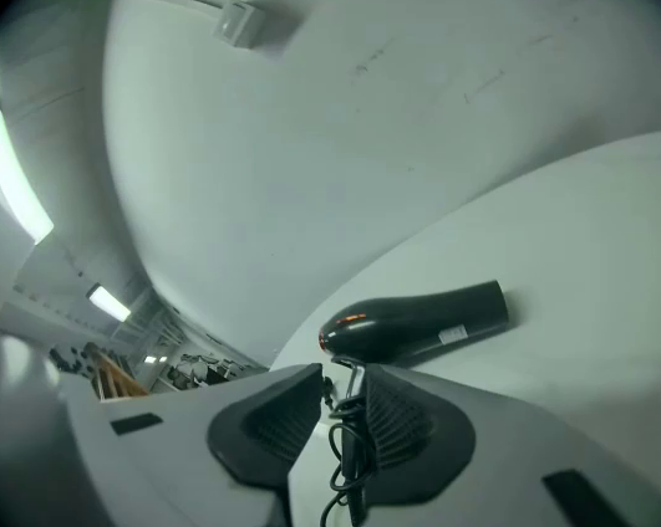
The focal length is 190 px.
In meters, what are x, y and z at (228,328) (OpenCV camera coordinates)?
(-1.087, 0.672, 1.803)

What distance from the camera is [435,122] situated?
257 mm

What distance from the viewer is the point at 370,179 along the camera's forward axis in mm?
375

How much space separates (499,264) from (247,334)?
1911 mm

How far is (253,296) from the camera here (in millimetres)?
973

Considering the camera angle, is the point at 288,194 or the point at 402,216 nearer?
the point at 402,216

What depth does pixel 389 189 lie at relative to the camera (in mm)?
373

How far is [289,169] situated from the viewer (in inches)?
16.67

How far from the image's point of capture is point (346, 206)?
0.438 metres

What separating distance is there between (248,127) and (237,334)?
1.995 m

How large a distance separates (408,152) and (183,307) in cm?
294.2

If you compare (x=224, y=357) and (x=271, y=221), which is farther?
(x=224, y=357)

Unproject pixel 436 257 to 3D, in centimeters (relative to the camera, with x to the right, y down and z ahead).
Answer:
(19.1, -1.2, 31.1)

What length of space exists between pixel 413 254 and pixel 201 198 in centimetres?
71.3

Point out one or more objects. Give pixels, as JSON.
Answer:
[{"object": "hair dryer", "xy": [415, 322]}]

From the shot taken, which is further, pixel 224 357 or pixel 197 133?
pixel 224 357

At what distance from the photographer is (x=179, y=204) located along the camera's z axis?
67.2cm

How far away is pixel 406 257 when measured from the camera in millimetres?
385
